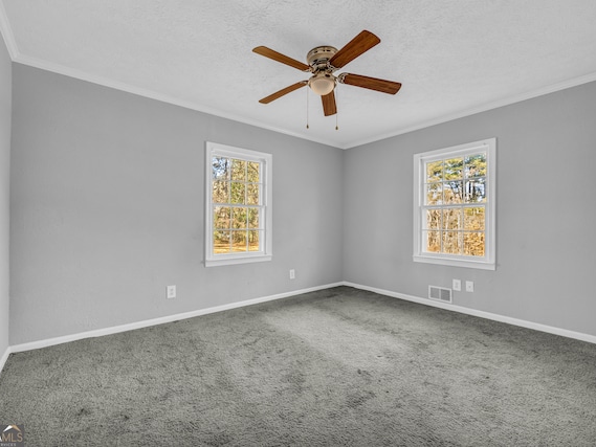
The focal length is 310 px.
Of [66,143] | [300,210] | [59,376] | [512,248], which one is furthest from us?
[300,210]

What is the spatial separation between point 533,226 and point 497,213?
0.38m

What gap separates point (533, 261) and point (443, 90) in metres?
2.06

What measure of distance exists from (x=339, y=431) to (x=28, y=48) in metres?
3.65

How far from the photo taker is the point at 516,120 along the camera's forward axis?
3.44 m

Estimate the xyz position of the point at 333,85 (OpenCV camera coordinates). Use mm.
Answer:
(276, -1079, 2391)

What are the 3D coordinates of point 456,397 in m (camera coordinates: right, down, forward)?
(1.03, 1.13, 2.01)

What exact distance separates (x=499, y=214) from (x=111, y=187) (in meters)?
4.25

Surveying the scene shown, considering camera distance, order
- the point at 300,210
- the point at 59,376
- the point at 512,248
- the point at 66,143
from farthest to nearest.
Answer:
the point at 300,210, the point at 512,248, the point at 66,143, the point at 59,376

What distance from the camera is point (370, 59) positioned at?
8.63 feet

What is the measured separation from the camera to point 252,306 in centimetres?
408

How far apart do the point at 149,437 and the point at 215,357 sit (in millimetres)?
959

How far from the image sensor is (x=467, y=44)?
245 cm

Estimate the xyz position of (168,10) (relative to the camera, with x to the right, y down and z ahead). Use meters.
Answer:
(-0.88, -1.44, 2.06)

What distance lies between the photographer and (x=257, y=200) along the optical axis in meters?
4.36

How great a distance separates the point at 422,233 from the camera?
4399mm

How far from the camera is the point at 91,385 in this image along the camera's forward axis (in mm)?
2076

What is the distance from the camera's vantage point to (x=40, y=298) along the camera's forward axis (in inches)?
104

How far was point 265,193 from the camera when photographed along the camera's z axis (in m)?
4.40

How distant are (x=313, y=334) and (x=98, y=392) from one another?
185 centimetres

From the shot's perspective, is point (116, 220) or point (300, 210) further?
point (300, 210)

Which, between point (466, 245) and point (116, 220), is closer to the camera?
point (116, 220)

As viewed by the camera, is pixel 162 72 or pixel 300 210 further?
pixel 300 210
